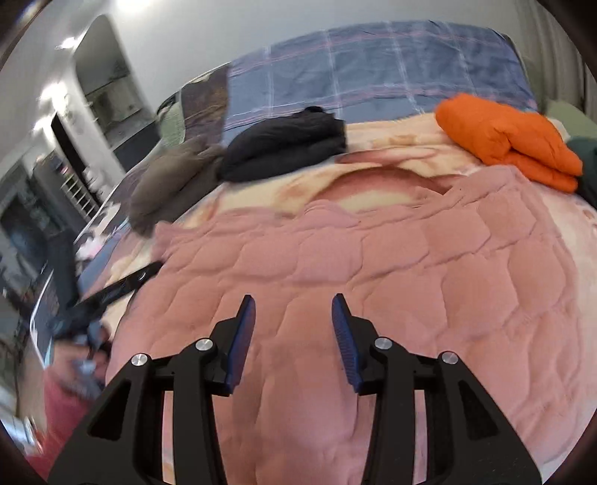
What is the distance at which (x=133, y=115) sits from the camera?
2.479 metres

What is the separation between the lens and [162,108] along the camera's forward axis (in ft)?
3.823

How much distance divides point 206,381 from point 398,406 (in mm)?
59

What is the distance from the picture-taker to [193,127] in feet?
3.690

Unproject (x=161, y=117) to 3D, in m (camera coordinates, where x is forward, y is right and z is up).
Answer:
(1.194, -0.910, 0.857)

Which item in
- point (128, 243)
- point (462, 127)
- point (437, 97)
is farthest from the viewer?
point (437, 97)

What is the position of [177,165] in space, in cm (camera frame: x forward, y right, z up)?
(40.1, -23.6, 15.8)

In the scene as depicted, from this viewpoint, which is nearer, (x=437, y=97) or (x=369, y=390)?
(x=369, y=390)

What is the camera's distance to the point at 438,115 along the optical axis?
405mm

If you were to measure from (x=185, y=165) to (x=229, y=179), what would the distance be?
98 millimetres

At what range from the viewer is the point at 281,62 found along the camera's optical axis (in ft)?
2.729

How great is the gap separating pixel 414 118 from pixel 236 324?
0.705 meters

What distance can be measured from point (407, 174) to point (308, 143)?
0.593 ft

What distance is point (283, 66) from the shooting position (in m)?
0.834

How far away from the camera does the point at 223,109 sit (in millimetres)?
1017

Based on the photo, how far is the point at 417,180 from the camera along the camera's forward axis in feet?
0.912

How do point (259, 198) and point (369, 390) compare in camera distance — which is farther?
point (259, 198)
